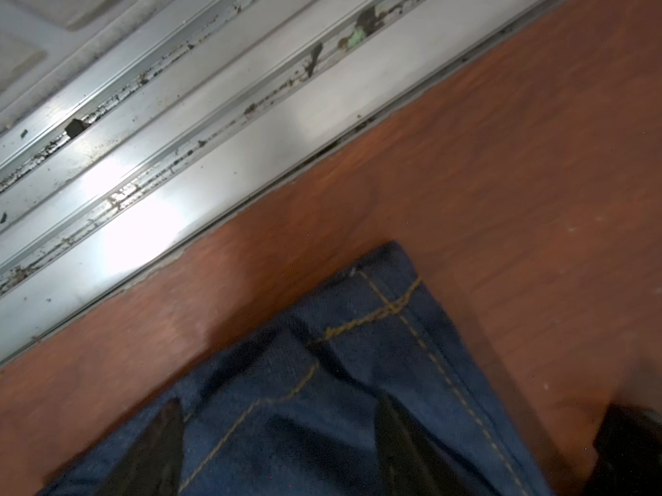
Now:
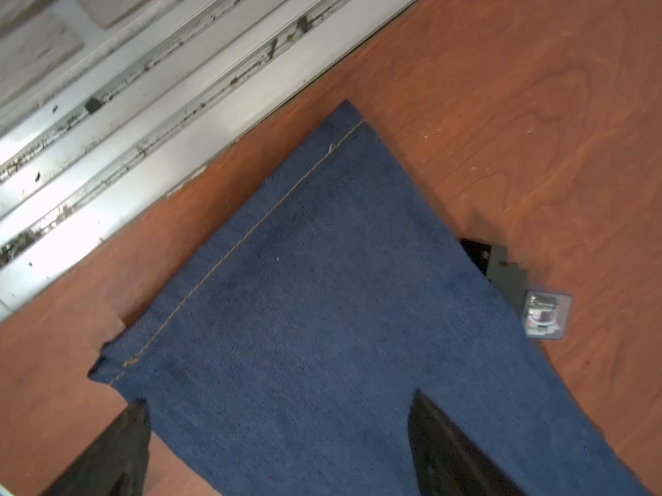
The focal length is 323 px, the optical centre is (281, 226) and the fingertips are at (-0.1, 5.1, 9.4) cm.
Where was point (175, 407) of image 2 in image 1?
out of view
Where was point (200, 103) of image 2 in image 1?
[199, 140]
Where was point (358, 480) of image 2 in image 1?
out of view
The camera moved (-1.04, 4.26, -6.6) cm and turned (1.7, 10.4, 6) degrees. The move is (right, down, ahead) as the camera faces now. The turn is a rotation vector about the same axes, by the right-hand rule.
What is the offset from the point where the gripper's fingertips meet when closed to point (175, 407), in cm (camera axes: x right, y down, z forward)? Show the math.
In image 1: out of view, so can't triangulate
Estimated depth ≈ 17.1 cm
Right of the camera ≈ -5.6 cm
Down from the camera ≈ 8.9 cm
Offset = (right, down, depth) - fingertips = (-5.6, 8.9, 17.1) - (-0.1, 5.1, 9.4) = (-5.5, 3.8, 7.7) cm
Is that point where the fingertips would close? no
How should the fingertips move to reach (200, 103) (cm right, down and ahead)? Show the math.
In image 1: (199, 140)
Lens distortion: small
Corrected for the turn = (199, 140) rotated by (-1.7, -10.4, -6) degrees = (125, 157)
Shift in x = 125 - 200 = -75 px
Pixels from centre = 125 - 281 = -156 px
Depth = (focal length * move right - pixels from centre * move ahead) / shift = (323 * (-1.04) - (-156) * (-6.6)) / (-75) = (-335.92 - 1029.6) / (-75) = -1365.52 / (-75) = 18.2 cm
Right of the camera ≈ -4.5 cm
Down from the camera ≈ -6.6 cm
Offset = (right, down, depth) - fingertips = (-4.5, -6.6, 18.2) - (-0.1, 5.1, 9.4) = (-4.4, -11.7, 8.8) cm
Is that point where the fingertips would close? no
